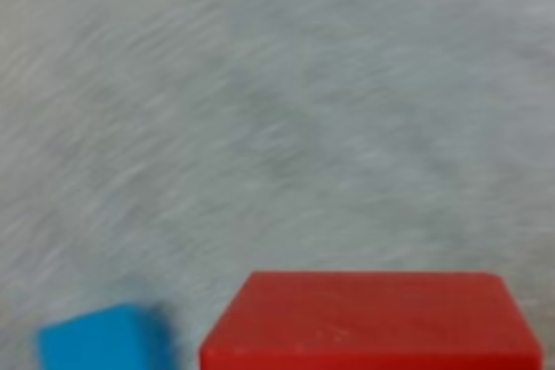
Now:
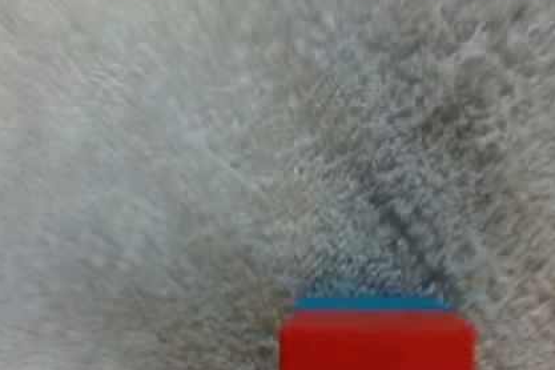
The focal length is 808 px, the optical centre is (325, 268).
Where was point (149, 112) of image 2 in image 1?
out of view
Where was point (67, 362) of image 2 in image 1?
out of view
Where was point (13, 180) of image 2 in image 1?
out of view
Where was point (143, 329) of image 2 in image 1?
out of view
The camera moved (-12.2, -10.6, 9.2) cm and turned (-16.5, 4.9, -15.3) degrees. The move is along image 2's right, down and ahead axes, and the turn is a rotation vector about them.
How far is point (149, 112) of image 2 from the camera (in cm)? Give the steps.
In image 1: out of view, so can't triangulate
Depth by eye ≈ 23.7 cm
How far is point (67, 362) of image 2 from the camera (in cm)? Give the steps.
In image 1: out of view, so can't triangulate
Depth by eye ≈ 24.6 cm
